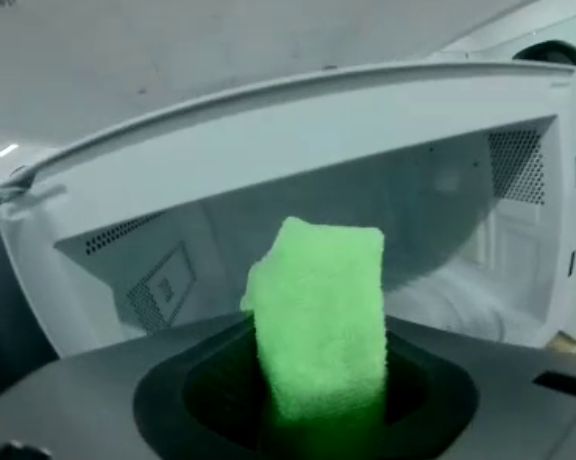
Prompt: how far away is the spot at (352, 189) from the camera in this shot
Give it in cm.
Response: 35 centimeters

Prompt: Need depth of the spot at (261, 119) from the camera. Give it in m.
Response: 0.07 meters

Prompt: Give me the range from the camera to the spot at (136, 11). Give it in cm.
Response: 194 centimeters

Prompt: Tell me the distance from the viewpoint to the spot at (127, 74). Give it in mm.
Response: 2978 millimeters

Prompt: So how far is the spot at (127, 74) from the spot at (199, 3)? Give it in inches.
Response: 70 inches

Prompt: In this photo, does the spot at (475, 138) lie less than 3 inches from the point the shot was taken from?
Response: Nope

